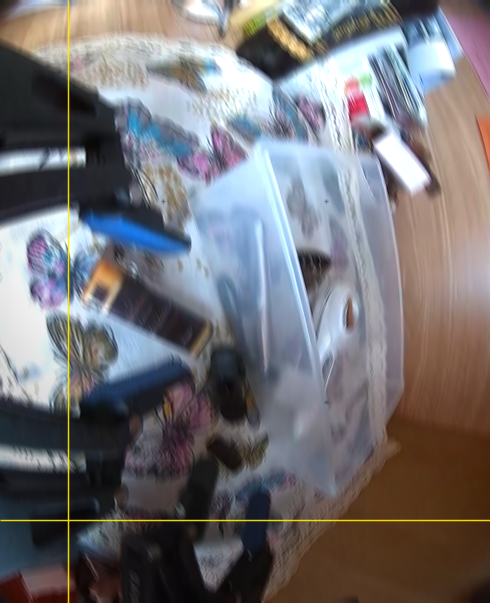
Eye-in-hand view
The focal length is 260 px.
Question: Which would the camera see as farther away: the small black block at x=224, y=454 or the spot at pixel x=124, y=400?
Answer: The small black block at x=224, y=454

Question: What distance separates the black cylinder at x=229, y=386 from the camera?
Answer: 6.0 in

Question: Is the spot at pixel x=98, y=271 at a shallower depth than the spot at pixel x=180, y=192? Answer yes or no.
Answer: Yes

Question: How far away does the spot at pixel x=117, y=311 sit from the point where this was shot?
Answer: 4.6 in

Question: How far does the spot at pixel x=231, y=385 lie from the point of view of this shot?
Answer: 6.0 in

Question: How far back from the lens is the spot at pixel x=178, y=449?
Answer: 5.9 in

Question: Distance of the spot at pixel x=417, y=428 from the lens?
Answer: 14.6 in

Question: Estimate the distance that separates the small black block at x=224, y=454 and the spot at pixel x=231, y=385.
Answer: 2.7 in

